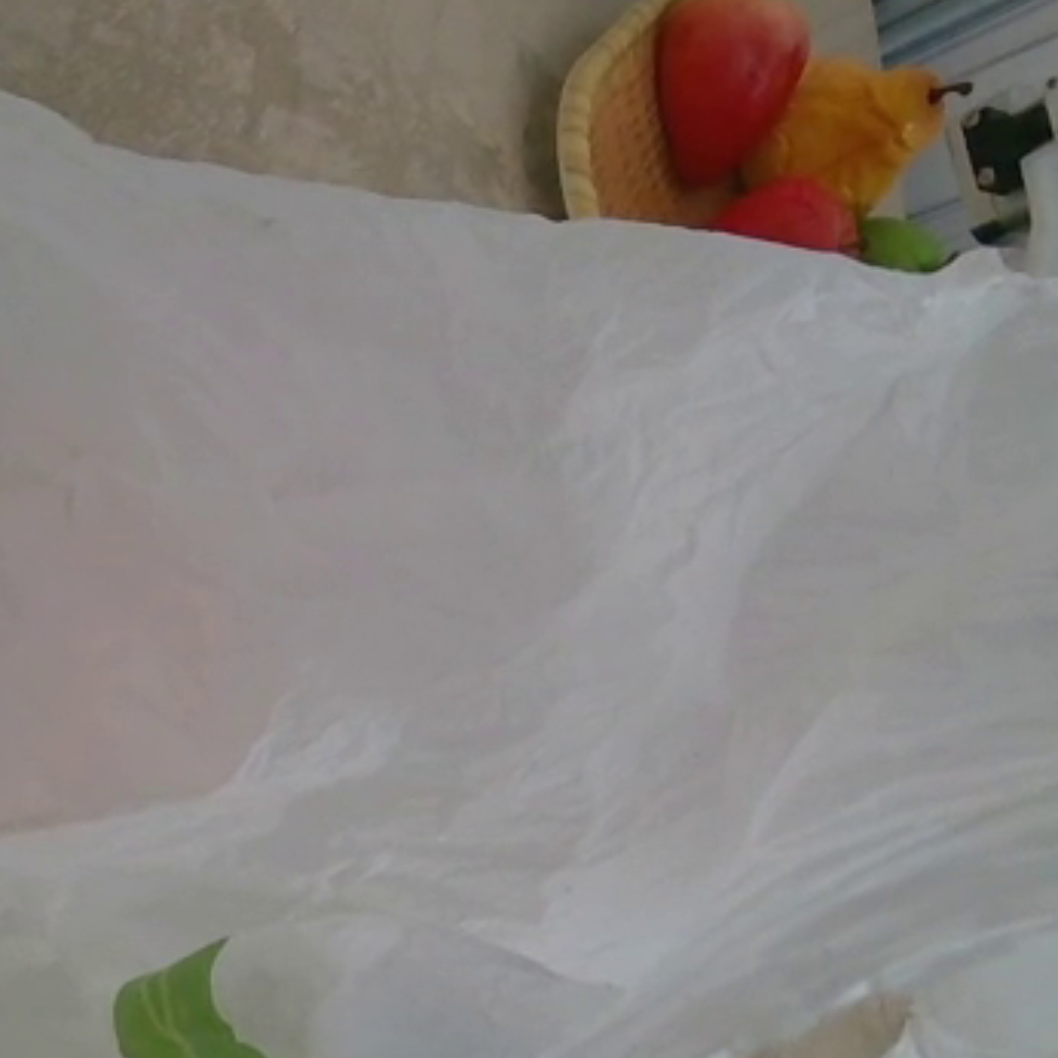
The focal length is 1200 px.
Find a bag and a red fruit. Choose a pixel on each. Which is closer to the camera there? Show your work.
Bag: pixel (77, 649), depth ≈ 24.5 cm
Red fruit: pixel (735, 32), depth ≈ 44.3 cm
Comparison: 24.5 < 44.3
Answer: bag
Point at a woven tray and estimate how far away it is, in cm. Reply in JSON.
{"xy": [613, 160], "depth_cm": 44.4}
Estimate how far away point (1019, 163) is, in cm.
35.4
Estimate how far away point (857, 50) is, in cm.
68.4
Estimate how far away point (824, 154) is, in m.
0.478
